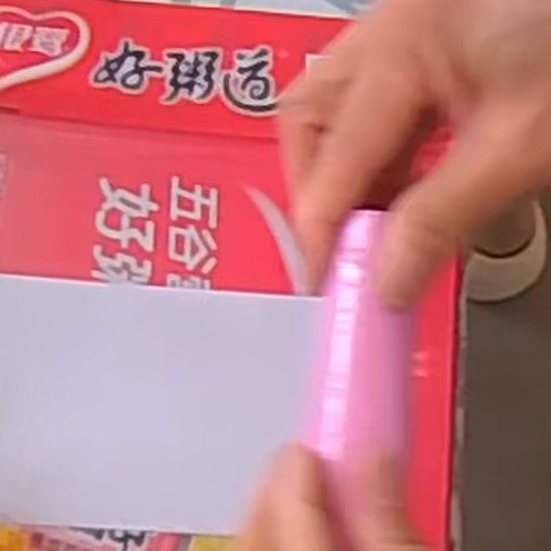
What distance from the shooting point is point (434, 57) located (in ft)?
0.940

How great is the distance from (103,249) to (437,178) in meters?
0.139

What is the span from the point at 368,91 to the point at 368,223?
0.121 ft

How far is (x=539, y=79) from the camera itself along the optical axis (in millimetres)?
279

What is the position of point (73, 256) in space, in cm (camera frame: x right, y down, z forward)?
(-7.1, -0.7, 38.7)

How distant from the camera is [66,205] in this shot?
1.284ft

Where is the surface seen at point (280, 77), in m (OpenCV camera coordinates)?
(0.002, -0.073, 0.405)

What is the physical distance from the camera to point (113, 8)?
1.341ft

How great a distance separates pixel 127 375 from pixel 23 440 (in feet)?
0.133

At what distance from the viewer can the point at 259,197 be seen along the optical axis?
1.290 feet

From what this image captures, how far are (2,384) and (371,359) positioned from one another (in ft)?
0.464

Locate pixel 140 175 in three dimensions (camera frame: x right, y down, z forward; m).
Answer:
(-0.049, -0.036, 0.395)

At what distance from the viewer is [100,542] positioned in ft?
1.195

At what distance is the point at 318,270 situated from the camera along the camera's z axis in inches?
12.45

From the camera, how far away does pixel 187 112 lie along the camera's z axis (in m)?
0.400

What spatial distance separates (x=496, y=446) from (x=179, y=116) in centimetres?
50.8

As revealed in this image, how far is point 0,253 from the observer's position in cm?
38.6

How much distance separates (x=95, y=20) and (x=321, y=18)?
0.280 feet
